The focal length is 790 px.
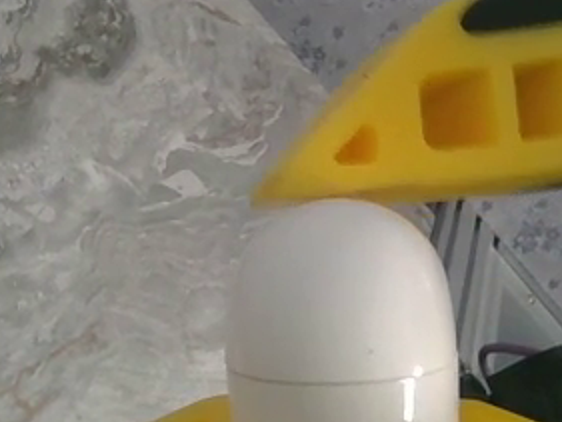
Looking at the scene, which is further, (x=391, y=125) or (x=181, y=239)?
(x=181, y=239)

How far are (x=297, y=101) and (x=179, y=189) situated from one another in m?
0.20

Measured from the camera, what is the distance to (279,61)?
671 mm

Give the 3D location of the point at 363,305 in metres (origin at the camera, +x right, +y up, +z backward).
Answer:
(0.007, -0.008, -0.070)

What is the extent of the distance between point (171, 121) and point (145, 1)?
0.351 ft

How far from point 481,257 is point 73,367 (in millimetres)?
471

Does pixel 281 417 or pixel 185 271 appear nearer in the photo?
pixel 281 417

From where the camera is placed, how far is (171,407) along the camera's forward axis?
16.51 inches

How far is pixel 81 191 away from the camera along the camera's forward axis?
1.454ft

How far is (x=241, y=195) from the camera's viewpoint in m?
0.55

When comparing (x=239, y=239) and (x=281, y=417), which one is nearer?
(x=281, y=417)

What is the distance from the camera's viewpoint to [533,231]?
0.79m

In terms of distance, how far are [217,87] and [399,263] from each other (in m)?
0.53

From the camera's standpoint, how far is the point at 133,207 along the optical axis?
467 millimetres

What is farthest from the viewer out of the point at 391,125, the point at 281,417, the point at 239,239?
the point at 239,239

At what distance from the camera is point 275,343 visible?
0.07 metres

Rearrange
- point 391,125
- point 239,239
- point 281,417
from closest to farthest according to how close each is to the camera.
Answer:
point 281,417
point 391,125
point 239,239

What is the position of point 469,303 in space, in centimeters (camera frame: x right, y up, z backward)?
(16.7, -8.0, -69.3)

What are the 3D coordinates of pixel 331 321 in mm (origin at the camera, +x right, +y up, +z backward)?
(4, -9, -69)

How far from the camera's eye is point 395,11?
721mm

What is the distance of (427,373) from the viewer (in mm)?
70
